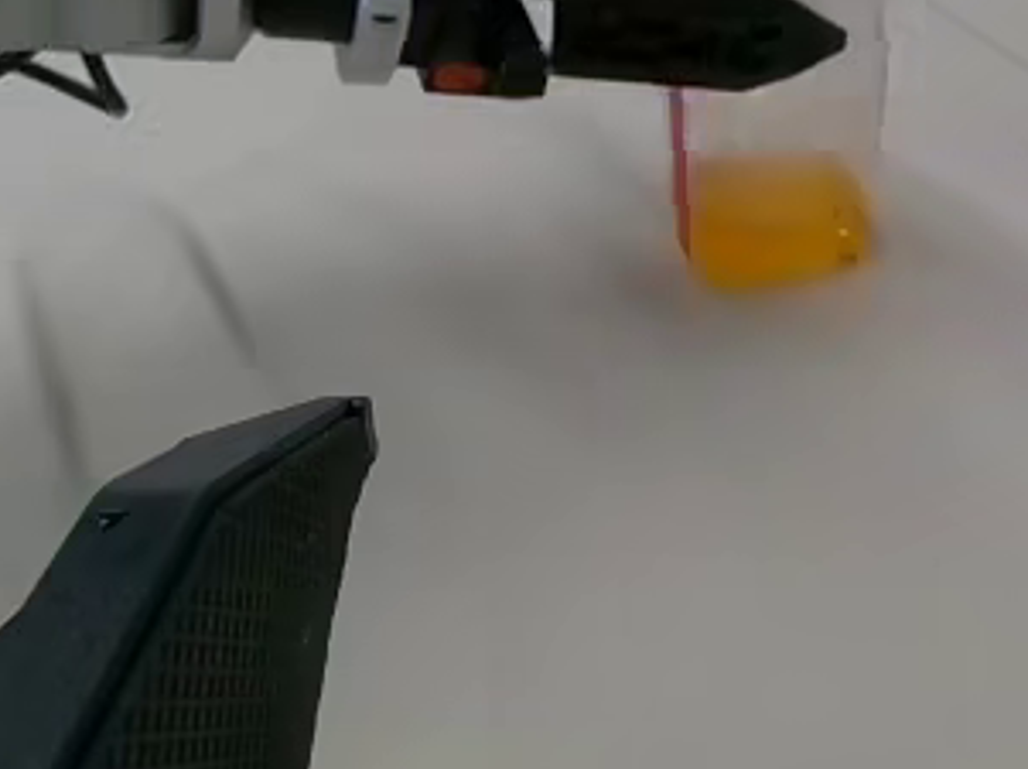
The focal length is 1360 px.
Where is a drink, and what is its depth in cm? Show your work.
Location: (763, 220)
Endpoints: (681, 222), (869, 222)
Size in pixels = 869 - 681 = 188 px
Real size ~ 5.6 cm
Depth = focal length * real size / size in pixels = 1360 * 5.6 / 188 = 40.5 cm
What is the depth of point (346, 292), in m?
0.389
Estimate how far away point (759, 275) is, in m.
0.394
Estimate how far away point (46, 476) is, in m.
0.331
